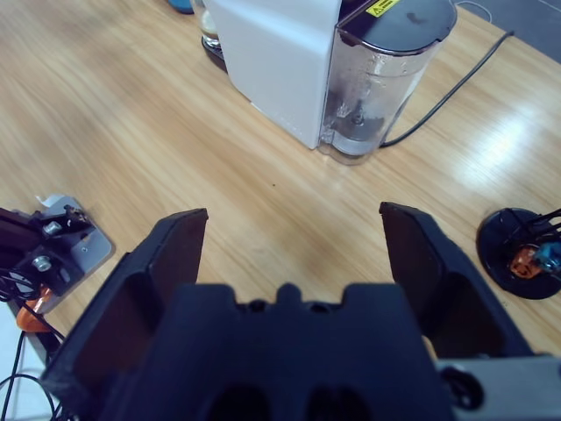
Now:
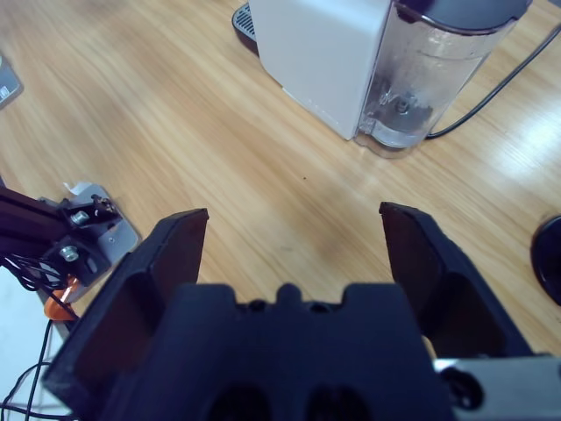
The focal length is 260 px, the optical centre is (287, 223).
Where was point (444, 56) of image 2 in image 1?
[382, 74]
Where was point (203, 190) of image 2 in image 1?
[177, 200]
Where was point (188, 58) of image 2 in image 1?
[160, 75]
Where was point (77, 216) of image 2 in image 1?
[50, 226]
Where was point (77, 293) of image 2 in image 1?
[50, 303]
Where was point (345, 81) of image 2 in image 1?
[304, 96]
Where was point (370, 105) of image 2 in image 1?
[328, 118]
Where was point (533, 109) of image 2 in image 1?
[474, 118]
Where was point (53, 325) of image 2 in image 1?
[26, 337]
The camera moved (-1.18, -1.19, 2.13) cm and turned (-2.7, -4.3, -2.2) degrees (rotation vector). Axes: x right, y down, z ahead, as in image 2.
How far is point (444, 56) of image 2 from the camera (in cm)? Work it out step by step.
Same point in image 1: (382, 74)
Lens distortion: small
With the camera's turn undone = (382, 74) rotated by (2.7, 4.3, 2.2) degrees = (414, 56)
Shift in x = 414 - 444 = -30 px
Pixels from centre = 414 - 287 = 127 px
Depth = (focal length * move right - pixels from centre * move ahead) / shift = (260 * (-1.18) - 127 * 2.13) / (-30) = (-306.8 - 270.51) / (-30) = -577.31 / (-30) = 19.2 cm
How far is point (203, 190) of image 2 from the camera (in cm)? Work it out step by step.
Same point in image 1: (177, 200)
Lens distortion: small
With the camera's turn undone = (177, 200) rotated by (2.7, 4.3, 2.2) degrees = (200, 185)
Shift in y = 185 - 190 = -5 px, too small to triangulate
Depth by eye ≈ 32.8 cm
